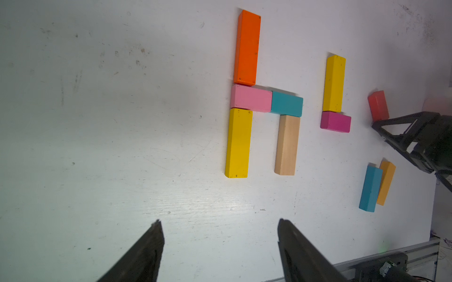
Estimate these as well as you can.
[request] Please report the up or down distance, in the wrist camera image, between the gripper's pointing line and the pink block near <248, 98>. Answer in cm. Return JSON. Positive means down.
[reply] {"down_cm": -3.7}
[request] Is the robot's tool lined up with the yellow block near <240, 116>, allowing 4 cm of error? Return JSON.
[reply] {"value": true}
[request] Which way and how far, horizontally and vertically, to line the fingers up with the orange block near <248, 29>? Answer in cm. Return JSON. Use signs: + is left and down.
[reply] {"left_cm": -3.3, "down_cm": -11.5}
